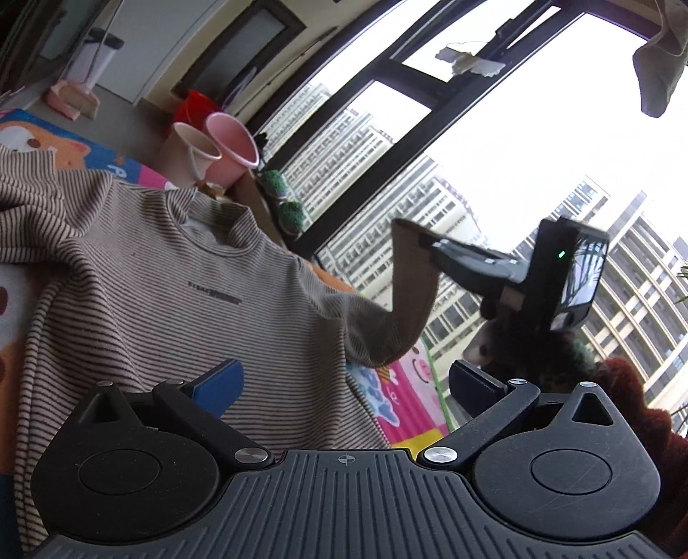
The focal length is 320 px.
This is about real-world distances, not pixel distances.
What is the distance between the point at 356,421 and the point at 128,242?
10.30 inches

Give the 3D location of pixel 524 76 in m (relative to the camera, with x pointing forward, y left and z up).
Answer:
(1.055, -0.806, 0.930)

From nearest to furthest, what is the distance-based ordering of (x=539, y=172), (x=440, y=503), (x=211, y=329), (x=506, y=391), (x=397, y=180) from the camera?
(x=440, y=503) → (x=506, y=391) → (x=211, y=329) → (x=539, y=172) → (x=397, y=180)

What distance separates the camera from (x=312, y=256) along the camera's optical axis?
4.605 ft

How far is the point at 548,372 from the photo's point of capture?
212 millimetres

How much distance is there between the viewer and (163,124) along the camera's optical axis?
1.713 m

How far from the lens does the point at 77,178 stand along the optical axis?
193mm

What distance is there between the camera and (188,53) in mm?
1560

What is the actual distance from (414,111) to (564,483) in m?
1.610

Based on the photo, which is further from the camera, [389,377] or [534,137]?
[534,137]

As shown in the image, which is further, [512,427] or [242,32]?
[242,32]

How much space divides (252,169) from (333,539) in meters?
1.972

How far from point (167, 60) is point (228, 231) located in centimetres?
210.4

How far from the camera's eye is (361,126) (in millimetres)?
1554

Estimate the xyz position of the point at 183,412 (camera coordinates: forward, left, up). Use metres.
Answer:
(0.075, 0.044, -0.035)

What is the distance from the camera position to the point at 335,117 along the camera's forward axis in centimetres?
166.3

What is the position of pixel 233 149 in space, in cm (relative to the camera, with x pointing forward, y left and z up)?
(177.2, 68.4, 82.1)

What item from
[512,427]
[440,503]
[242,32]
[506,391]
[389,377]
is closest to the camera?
[440,503]

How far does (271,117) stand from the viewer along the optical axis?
2.096 metres

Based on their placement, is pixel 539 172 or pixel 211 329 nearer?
pixel 211 329

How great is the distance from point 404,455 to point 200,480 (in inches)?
1.67

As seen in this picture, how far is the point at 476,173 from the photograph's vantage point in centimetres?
114.4

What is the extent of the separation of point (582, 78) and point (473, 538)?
163.0cm
